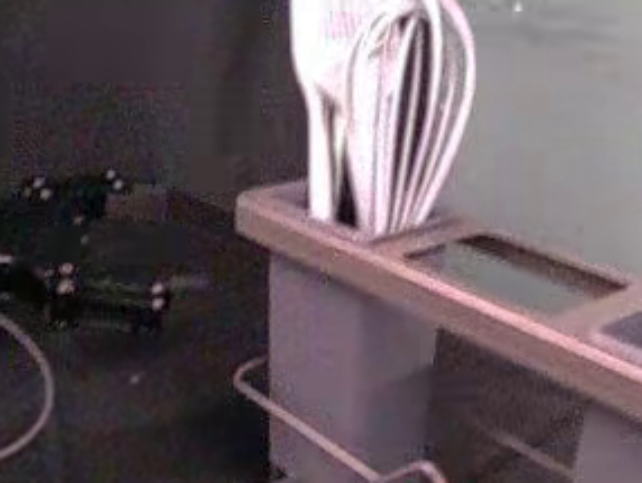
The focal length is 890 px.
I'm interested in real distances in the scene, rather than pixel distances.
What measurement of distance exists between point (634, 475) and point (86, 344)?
1.338 feet

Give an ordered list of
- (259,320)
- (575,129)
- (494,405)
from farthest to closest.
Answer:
(575,129) > (259,320) > (494,405)

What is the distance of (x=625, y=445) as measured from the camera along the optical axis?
240 mm

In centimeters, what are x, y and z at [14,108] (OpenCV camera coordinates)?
(-28.8, -12.3, 85.0)

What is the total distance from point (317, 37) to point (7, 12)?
58.3 cm

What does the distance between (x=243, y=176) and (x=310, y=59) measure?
65.7 cm

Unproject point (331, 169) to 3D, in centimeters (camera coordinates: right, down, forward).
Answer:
(0.4, -2.8, 35.3)

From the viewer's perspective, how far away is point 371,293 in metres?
0.296

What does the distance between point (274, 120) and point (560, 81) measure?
0.982ft

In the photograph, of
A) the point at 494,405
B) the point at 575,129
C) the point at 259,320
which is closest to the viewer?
the point at 494,405

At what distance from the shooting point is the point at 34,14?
83.0cm

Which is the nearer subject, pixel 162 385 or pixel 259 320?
pixel 162 385

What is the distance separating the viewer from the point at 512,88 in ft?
3.023

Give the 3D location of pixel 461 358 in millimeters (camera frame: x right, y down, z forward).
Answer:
(93, 78, 583)

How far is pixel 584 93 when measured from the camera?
0.863m

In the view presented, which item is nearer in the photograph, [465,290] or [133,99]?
[465,290]

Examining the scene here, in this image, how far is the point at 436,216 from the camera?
0.337 meters

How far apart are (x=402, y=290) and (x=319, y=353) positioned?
0.069 m

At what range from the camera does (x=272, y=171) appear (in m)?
0.995

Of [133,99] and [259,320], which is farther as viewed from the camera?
[133,99]

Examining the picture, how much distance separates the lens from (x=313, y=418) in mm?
354

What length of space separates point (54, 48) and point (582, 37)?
494 mm

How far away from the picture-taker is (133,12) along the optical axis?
87.0 cm
